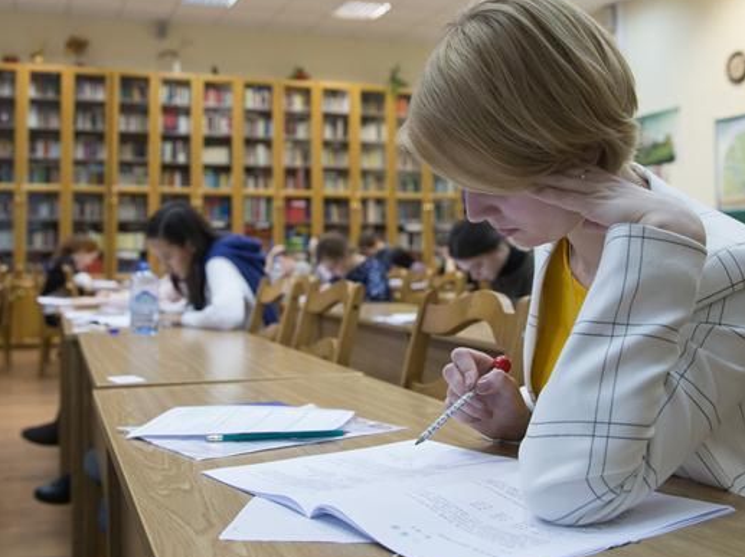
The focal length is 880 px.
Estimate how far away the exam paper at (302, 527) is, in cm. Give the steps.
Opposite edges: (219, 537), (372, 541)
True span ≈ 13.0 cm
Apparent span = √((372 - 219)² + (541 - 537)²) = 153 px
Depth = focal length · true span / apparent span = 880 · 13.0 / 153 = 74.8 cm
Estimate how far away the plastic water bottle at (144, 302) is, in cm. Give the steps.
Opposite edges: (144, 270), (144, 334)
True span ≈ 21.4 cm
Apparent span = 334 - 270 = 64 px
Depth = focal length · true span / apparent span = 880 · 21.4 / 64 = 294.2 cm
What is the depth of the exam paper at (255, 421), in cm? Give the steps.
Opposite edges: (144, 423), (352, 418)
True span ≈ 29.1 cm
Apparent span = √((352 - 144)² + (423 - 418)²) = 208 px
Depth = focal length · true span / apparent span = 880 · 29.1 / 208 = 123.1 cm
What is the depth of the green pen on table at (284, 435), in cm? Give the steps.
Opposite edges: (205, 439), (345, 433)
True span ≈ 18.0 cm
Apparent span = √((345 - 205)² + (439 - 433)²) = 140 px
Depth = focal length · true span / apparent span = 880 · 18.0 / 140 = 113.1 cm
